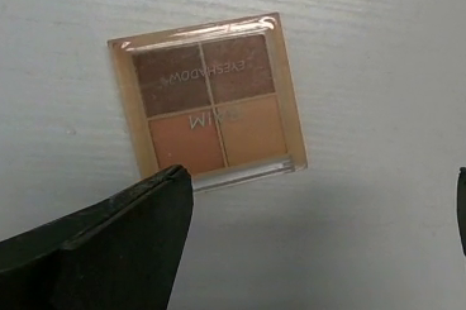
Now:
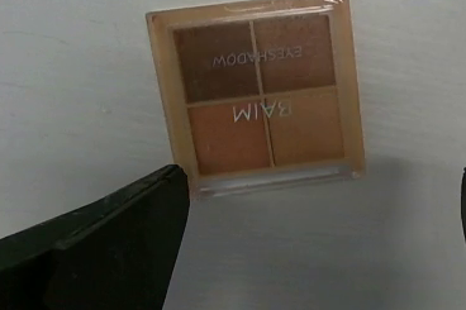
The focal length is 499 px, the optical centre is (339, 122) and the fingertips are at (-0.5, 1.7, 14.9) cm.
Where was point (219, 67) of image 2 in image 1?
[175, 83]
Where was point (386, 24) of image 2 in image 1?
[312, 40]
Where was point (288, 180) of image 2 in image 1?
[239, 178]
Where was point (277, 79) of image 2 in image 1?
[225, 90]
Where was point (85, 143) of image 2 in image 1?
[52, 162]
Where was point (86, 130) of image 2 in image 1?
[53, 150]
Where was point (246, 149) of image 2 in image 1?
[203, 153]
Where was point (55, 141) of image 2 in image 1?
[22, 163]
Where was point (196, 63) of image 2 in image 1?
[154, 81]
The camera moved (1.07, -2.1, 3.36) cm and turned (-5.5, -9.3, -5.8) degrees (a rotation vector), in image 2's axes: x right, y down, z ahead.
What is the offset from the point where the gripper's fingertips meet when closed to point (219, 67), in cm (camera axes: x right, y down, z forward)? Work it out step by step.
Match in image 1: (175, 83)
Lens distortion: small
Without the rotation = (175, 83) rotated by (5.5, 9.3, 5.8) degrees = (266, 25)
Shift in x = 266 - 219 = 47 px
Pixels from centre = 266 - 339 = -73 px
Depth = (focal length * move right - pixels from centre * move ahead) / shift = (499 * 1.07 - (-73) * 3.36) / 47 = (533.93 - (-245.28)) / 47 = 779.21 / 47 = 16.6 cm
Right of the camera = (x - centre x) * depth / focal length = (219 - 339) * 16.6 / 499 = -4.0 cm
Down from the camera = (y - centre y) * depth / focal length = (67 - 122) * 16.6 / 499 = -1.8 cm
Offset = (right, down, depth) - fingertips = (-4.0, -1.8, 16.6) - (-0.5, 1.7, 14.9) = (-3.5, -3.5, 1.7) cm
Between the fingers? no
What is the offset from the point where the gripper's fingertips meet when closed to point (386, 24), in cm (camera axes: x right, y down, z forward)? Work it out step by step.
Match in image 1: (312, 40)
Lens distortion: small
Without the rotation = (312, 40) rotated by (5.5, 9.3, 5.8) degrees = (405, -9)
Shift in y = -9 - 24 = -33 px
Pixels from centre = -9 - 122 = -131 px
Depth = (focal length * move down - pixels from centre * move ahead) / shift = (499 * (-2.1) - (-131) * 3.36) / (-33) = (-1047.9 - (-440.16)) / (-33) = -607.74 / (-33) = 18.4 cm
Right of the camera = (x - centre x) * depth / focal length = (386 - 339) * 18.4 / 499 = 1.7 cm
Down from the camera = (y - centre y) * depth / focal length = (24 - 122) * 18.4 / 499 = -3.6 cm
Offset = (right, down, depth) - fingertips = (1.7, -3.6, 18.4) - (-0.5, 1.7, 14.9) = (2.2, -5.3, 3.5) cm
Between the fingers? no
